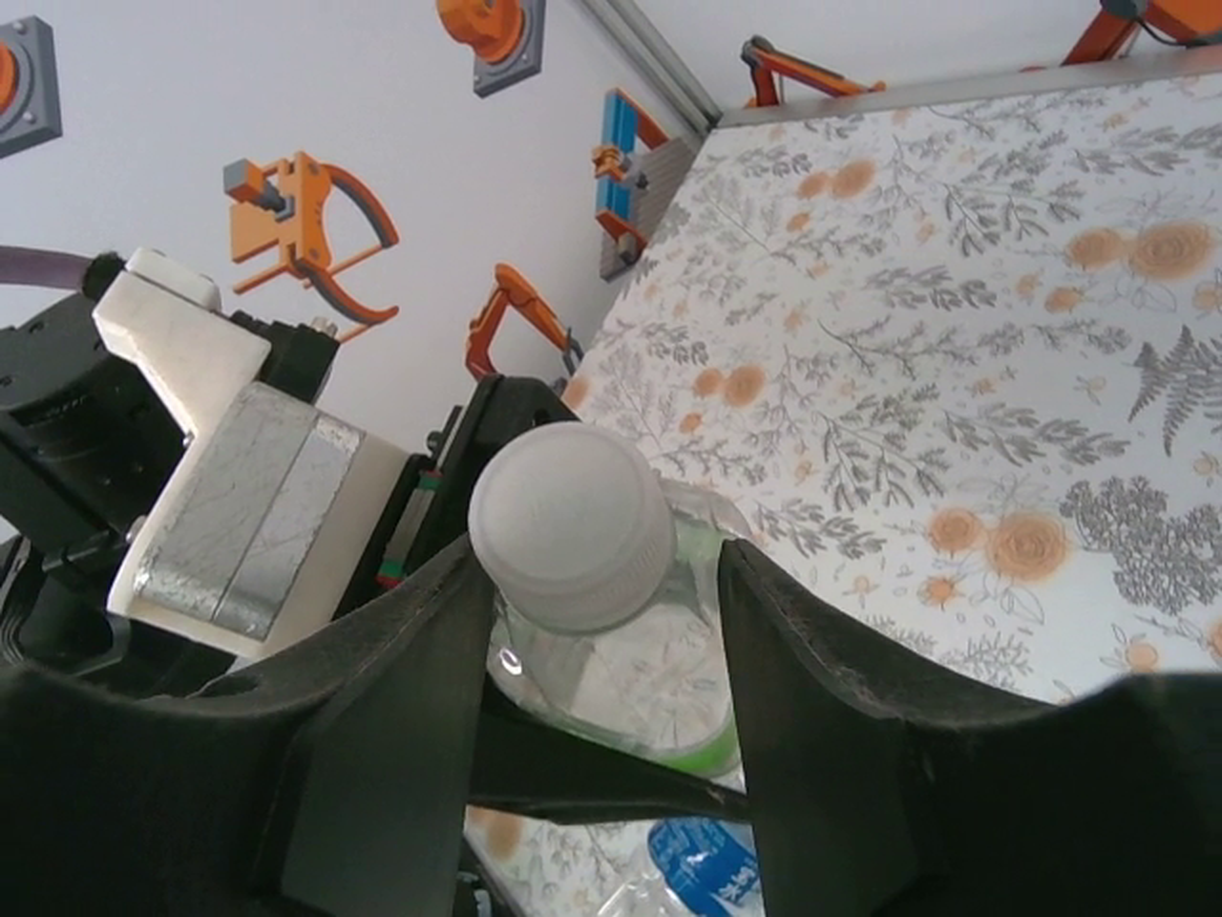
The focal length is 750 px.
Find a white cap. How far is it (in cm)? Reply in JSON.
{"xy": [569, 524], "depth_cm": 11.7}
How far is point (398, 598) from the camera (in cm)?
10.7
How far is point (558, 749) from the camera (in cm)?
18.1
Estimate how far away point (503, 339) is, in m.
0.814
